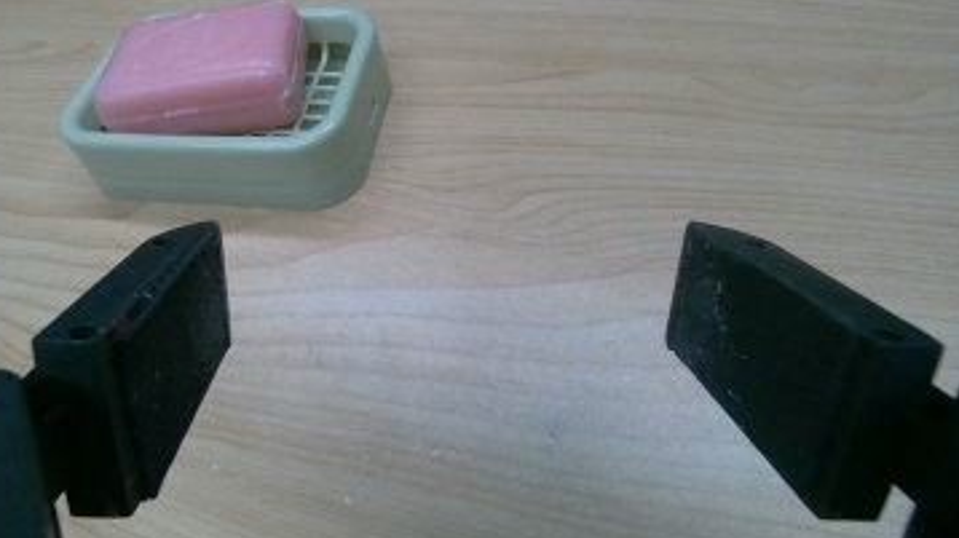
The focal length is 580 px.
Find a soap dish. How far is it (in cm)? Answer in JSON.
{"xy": [293, 167], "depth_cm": 20.8}
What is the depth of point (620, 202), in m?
0.206
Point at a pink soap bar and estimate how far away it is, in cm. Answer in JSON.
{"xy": [202, 76], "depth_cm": 21.4}
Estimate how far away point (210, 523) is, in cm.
16.4
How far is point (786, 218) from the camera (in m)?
0.193
